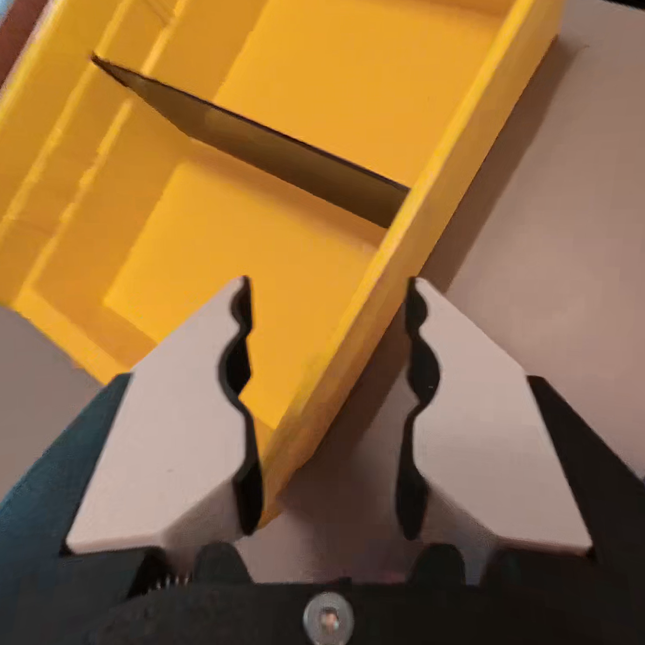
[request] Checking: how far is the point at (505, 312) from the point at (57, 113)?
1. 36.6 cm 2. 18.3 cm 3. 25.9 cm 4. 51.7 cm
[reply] 3. 25.9 cm
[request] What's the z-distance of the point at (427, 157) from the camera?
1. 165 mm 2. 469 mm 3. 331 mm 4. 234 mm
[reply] 4. 234 mm
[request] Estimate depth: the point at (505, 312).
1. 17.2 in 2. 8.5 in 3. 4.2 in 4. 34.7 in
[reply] 2. 8.5 in
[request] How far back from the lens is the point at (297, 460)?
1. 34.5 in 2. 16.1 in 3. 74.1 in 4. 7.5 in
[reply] 4. 7.5 in
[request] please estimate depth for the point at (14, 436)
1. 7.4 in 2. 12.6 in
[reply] 2. 12.6 in
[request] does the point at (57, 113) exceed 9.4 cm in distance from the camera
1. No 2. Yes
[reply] 2. Yes
